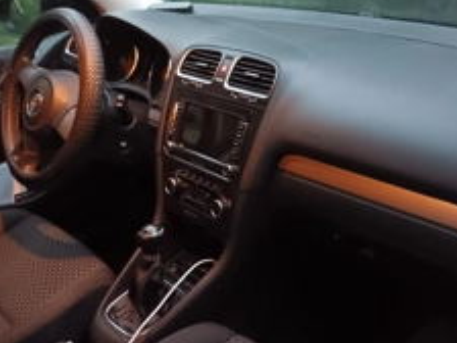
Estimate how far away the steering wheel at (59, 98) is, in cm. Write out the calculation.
Endpoints: (60, 6), (44, 187)
True size ~ 37.3 cm
Apparent size = sqrt((60 - 44)**2 + (187 - 6)**2) = 182 px
Focal length ~ 640 px
Depth = focal length * true size / apparent size = 640 * 37.3 / 182 = 131.2 cm
